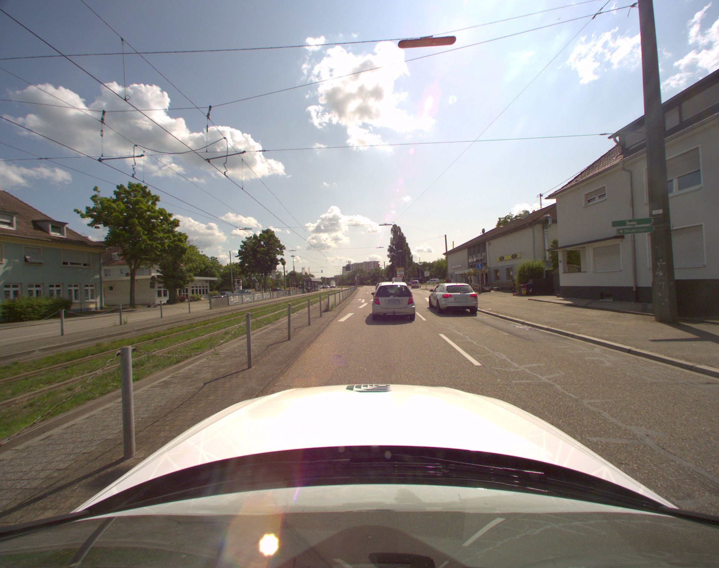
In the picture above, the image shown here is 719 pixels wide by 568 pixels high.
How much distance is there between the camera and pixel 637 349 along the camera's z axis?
17.7 ft

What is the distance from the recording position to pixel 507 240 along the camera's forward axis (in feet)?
105

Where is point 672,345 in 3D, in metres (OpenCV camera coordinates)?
(6.31, 1.27, 5.50)

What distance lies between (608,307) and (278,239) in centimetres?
5441

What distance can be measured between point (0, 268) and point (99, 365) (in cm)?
2515

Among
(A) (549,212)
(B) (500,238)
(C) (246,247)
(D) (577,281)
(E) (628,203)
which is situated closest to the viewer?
(E) (628,203)

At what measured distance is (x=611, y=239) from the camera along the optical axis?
1379 centimetres

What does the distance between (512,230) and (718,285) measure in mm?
23559

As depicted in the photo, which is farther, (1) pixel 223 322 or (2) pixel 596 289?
(2) pixel 596 289

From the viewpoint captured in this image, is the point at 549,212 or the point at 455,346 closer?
the point at 455,346

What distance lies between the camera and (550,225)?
25812mm

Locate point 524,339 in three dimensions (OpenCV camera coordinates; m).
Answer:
(4.13, 1.45, 6.95)

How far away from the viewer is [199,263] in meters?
36.6

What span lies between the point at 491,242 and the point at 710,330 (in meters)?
31.2

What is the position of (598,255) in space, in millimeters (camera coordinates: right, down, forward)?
(12764, -1443, 14659)

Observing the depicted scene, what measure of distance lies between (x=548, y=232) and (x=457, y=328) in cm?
2376

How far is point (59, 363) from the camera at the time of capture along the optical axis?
648 centimetres

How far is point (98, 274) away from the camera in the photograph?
27003mm

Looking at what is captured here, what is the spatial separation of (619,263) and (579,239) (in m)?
2.81

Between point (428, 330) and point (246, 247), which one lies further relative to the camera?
point (246, 247)

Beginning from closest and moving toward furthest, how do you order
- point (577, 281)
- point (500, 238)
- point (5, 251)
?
point (577, 281), point (5, 251), point (500, 238)

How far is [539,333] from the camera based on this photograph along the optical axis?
765 cm

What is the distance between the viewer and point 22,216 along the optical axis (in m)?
23.3
